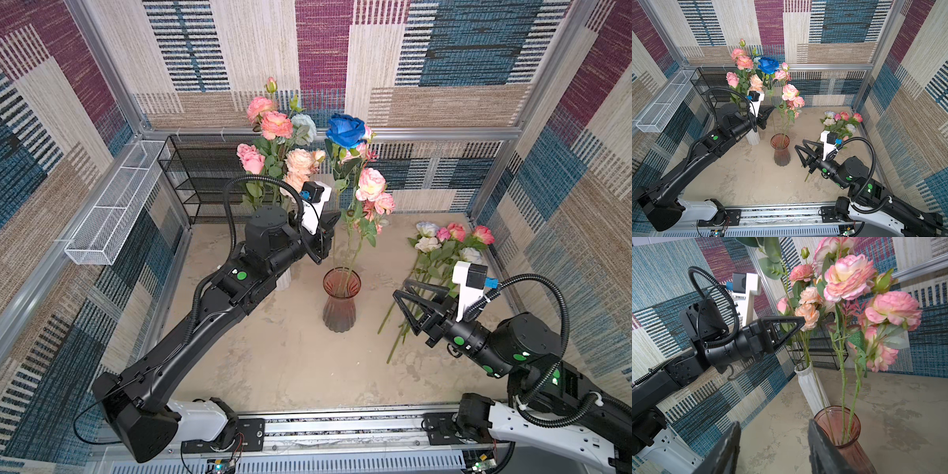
Seen from the wrist camera, the pink flower spray at 849,277 is offset from the fingertips by 11.1 centimeters right.
In the pointing direction, the distance still to close between the jaws and the pink flower spray at 849,277 is 15.4 centimeters.
Measured left/right from the fingertips, the white ribbed vase at 808,384 sits 13.2 centimeters right.
